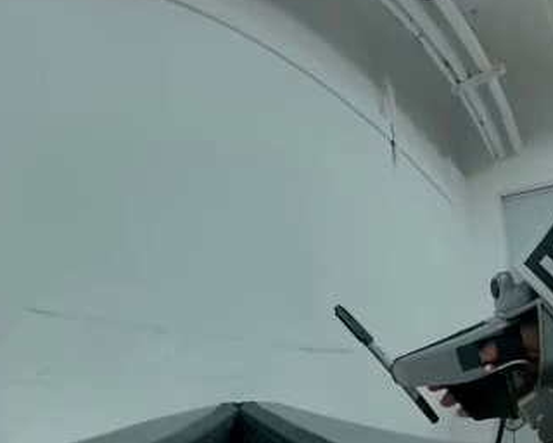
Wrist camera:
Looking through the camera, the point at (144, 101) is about 669 mm away.
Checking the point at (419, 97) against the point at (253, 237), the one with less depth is the point at (253, 237).
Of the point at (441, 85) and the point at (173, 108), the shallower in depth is the point at (173, 108).
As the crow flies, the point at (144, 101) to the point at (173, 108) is 86 mm.
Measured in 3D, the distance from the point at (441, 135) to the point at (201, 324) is 2538 mm.
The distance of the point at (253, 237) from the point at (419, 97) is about 2142 mm.
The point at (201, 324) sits 600 mm from the camera.
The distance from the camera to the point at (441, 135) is 2213 mm.
